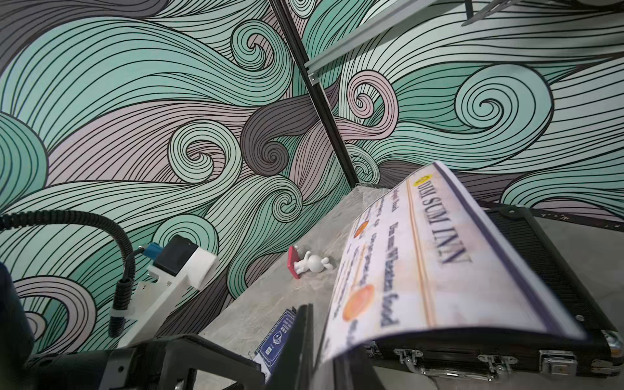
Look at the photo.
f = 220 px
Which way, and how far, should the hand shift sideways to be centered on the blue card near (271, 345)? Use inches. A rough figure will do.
From here, 3 inches to the left.
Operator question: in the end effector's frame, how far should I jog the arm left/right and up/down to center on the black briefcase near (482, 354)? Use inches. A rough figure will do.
Go 7 inches to the right and 7 inches down.
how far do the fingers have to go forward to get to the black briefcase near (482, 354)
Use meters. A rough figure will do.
Roughly 0.09 meters ahead of the tips.
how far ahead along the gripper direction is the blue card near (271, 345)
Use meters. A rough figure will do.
0.18 meters or so.
